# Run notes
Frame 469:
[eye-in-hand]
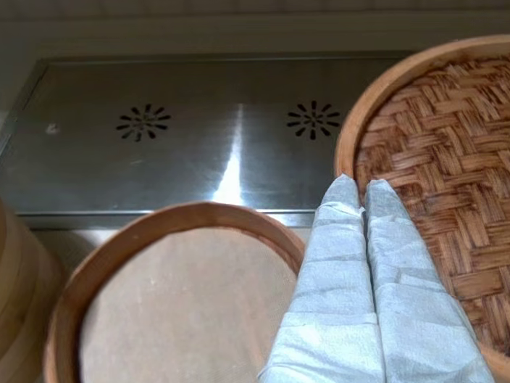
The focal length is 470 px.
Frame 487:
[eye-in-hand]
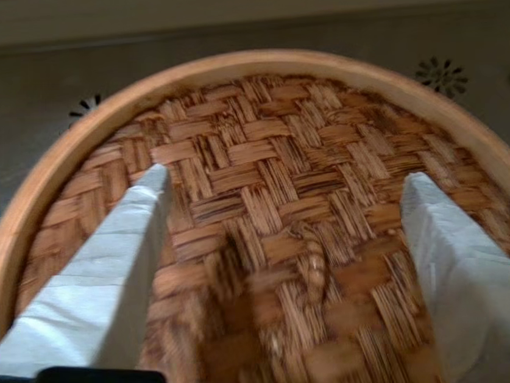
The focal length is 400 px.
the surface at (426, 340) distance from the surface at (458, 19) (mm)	647
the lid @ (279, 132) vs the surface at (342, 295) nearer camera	surface at (342, 295)
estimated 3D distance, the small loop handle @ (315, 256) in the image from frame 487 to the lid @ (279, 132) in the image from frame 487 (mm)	79
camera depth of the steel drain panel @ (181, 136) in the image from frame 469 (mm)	741
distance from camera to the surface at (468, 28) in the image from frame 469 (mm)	743
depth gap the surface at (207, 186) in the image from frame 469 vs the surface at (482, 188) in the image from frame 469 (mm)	412
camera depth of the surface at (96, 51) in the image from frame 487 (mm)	627
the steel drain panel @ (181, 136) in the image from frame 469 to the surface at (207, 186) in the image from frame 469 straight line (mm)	109
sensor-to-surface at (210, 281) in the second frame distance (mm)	173
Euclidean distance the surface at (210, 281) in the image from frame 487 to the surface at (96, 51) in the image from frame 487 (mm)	572
